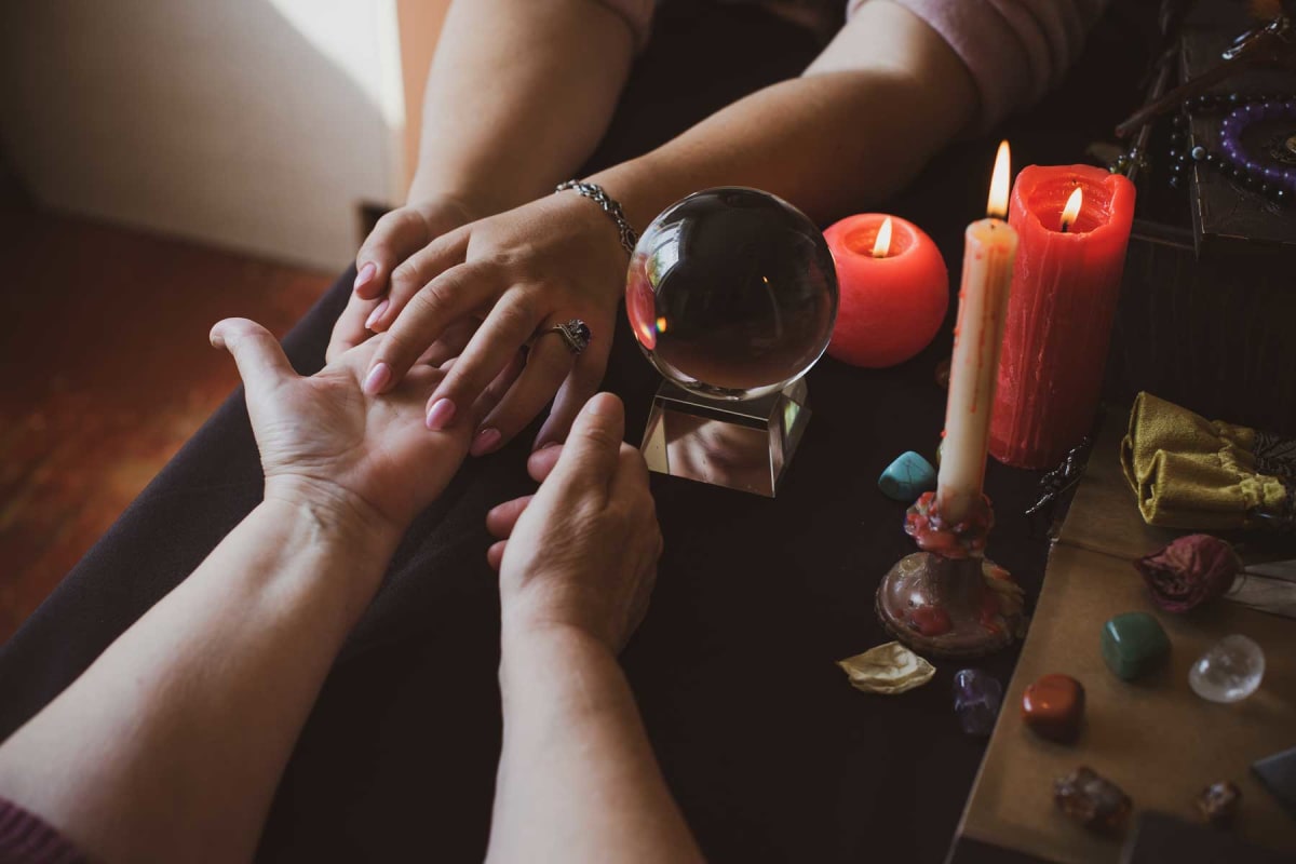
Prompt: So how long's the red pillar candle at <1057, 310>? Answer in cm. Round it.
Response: about 13cm

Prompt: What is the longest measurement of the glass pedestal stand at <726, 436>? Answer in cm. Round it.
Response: about 7cm

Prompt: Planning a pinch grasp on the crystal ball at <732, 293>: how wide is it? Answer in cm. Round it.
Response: about 9cm

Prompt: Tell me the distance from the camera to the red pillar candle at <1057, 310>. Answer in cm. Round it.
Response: about 75cm

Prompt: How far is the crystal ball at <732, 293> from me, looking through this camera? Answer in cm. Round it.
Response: about 73cm

